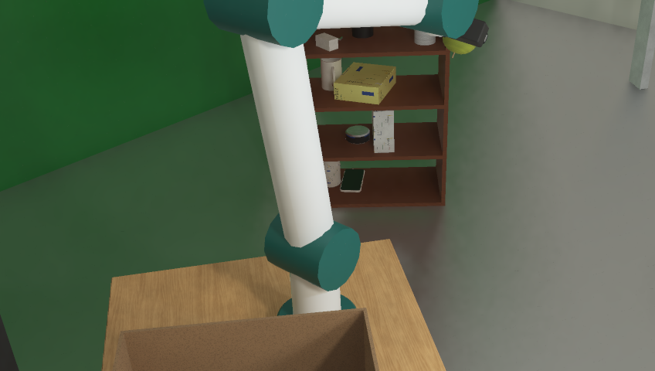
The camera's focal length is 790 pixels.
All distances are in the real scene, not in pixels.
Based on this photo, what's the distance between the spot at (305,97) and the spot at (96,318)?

154.1 centimeters

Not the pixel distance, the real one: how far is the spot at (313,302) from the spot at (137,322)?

31.9 centimeters

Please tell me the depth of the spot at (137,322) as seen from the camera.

130.4 centimeters

